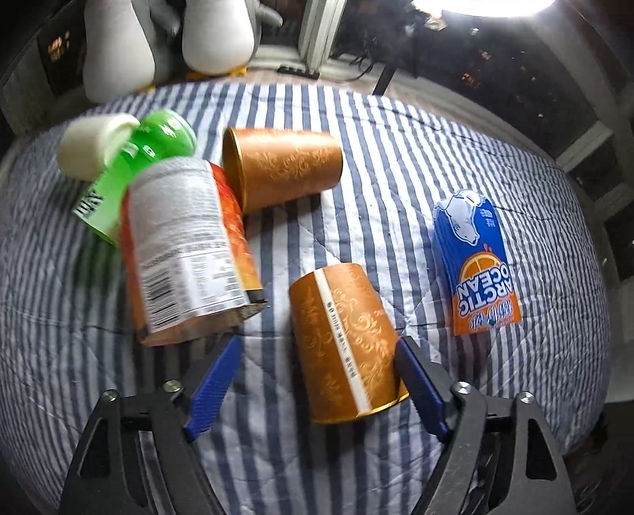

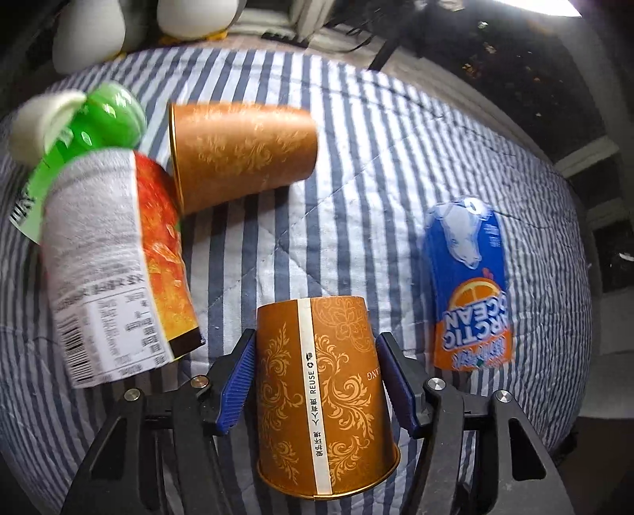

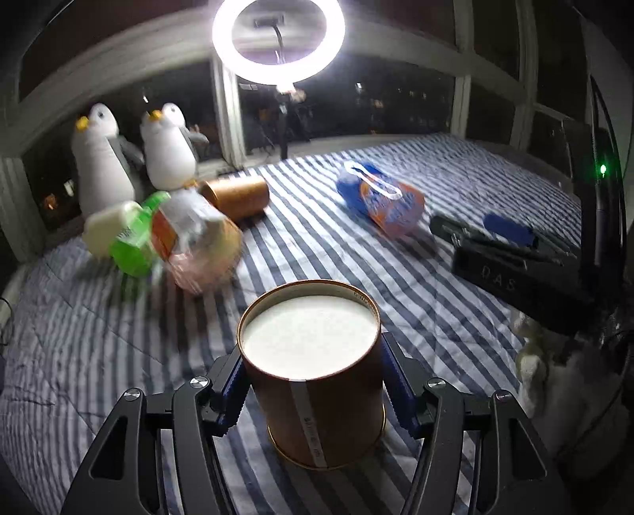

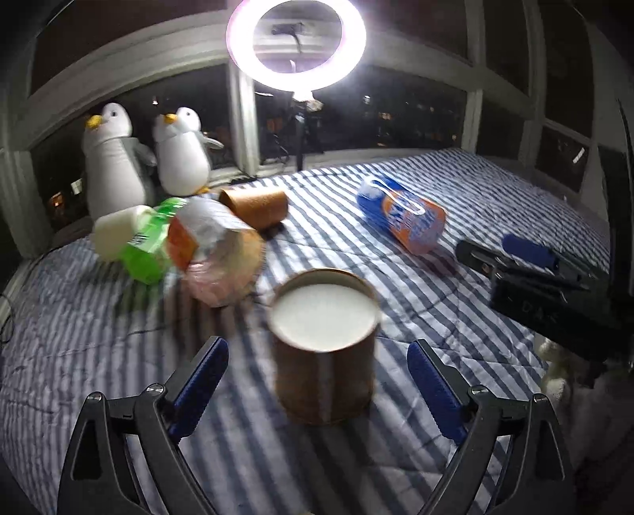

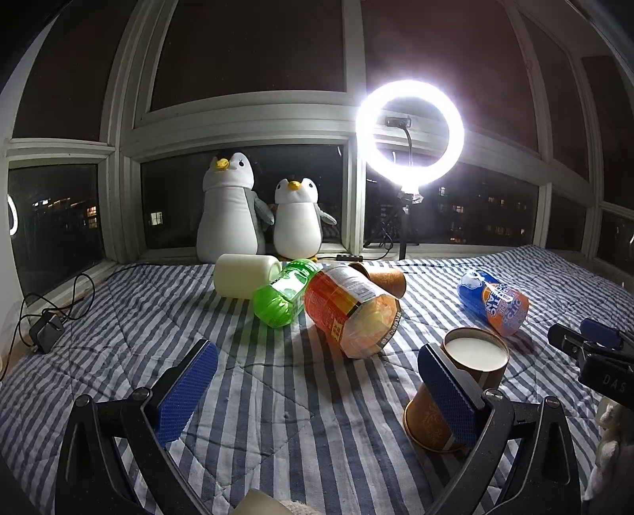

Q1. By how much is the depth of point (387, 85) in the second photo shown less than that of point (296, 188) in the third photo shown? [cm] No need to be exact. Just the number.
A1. 17

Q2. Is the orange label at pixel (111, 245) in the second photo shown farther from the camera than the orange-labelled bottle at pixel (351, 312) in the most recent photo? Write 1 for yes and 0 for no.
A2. 0

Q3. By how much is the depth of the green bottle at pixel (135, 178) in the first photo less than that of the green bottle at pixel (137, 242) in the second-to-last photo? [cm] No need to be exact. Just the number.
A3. 11

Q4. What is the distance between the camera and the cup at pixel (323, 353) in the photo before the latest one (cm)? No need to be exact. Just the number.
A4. 9

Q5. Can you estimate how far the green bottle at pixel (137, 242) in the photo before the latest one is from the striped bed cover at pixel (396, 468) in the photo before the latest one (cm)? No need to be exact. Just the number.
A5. 31

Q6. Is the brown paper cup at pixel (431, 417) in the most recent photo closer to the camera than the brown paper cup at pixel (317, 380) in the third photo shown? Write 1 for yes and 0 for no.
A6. 0

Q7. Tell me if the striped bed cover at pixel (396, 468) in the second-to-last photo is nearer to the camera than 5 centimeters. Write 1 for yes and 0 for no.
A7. 0

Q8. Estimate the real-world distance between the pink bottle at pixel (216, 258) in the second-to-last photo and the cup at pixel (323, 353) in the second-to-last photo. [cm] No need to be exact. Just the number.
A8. 13

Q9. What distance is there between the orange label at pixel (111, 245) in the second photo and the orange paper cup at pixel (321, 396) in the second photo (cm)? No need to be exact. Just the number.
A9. 10

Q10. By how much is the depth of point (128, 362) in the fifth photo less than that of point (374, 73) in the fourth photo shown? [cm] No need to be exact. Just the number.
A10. 33

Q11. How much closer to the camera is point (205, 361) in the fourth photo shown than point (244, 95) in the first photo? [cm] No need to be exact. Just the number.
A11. 16

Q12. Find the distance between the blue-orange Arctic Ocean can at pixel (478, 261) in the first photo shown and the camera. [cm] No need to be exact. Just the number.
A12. 17

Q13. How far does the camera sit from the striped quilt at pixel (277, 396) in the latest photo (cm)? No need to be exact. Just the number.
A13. 20

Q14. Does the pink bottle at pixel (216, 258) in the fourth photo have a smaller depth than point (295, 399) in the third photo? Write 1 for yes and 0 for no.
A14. 0

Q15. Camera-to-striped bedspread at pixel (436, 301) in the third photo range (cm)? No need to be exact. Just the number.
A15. 21

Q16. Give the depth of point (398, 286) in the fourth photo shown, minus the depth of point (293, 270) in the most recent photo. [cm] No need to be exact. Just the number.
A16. -11

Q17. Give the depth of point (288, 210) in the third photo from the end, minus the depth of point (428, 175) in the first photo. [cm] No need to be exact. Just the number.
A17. 9

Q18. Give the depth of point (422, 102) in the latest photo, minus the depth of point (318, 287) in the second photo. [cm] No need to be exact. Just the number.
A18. 36

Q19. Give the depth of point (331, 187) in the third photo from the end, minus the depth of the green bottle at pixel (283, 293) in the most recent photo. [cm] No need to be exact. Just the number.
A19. 10

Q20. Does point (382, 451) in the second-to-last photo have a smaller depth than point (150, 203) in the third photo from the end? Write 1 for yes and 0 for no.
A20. 1

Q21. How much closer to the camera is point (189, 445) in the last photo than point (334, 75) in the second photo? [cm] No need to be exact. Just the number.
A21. 8

